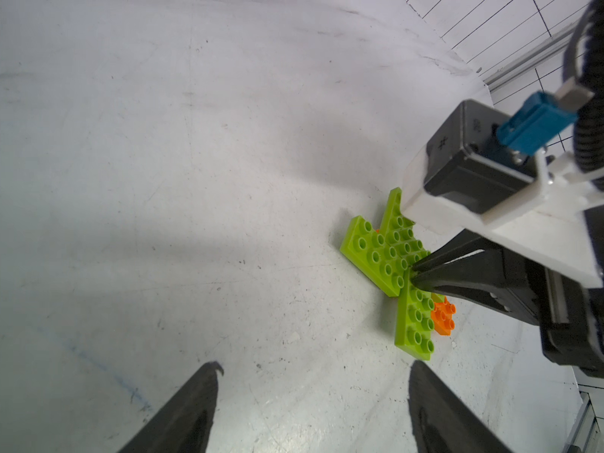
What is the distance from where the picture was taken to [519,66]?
633mm

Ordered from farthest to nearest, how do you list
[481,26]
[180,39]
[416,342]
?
[481,26], [416,342], [180,39]

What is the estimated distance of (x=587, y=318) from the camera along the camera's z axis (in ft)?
0.371

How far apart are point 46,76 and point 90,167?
4.4 centimetres

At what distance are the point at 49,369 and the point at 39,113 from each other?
0.102 metres

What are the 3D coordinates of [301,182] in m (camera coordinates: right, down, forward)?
(0.000, -0.032, 0.199)

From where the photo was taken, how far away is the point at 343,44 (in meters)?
0.288

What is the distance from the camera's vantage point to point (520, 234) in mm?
112

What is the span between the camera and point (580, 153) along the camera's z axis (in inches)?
3.68

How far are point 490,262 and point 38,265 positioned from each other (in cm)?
22.3

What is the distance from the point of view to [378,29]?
1.169 feet

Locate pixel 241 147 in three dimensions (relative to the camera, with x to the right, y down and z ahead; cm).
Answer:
(-4.1, -5.0, 17.3)

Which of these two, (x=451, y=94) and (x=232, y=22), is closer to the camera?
(x=232, y=22)

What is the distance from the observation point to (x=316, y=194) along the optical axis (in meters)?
0.205

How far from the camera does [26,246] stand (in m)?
0.101

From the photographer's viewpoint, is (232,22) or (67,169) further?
(232,22)

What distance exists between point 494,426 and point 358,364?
0.751 feet

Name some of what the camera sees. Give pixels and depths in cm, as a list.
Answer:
- pinwheel (387, 251): 20.5 cm
- orange brick (444, 315): 24.6 cm
